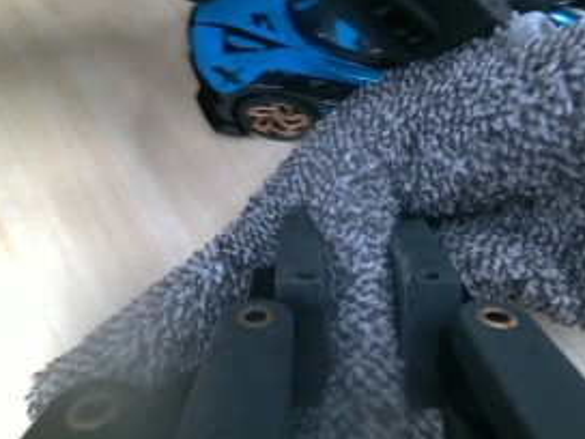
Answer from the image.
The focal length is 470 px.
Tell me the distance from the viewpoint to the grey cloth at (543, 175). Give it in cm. Roughly 7.2 centimetres
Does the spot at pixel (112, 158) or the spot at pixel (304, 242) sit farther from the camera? The spot at pixel (112, 158)
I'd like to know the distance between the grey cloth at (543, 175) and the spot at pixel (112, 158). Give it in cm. Roughly 11.9 centimetres
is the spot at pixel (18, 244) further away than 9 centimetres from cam Yes
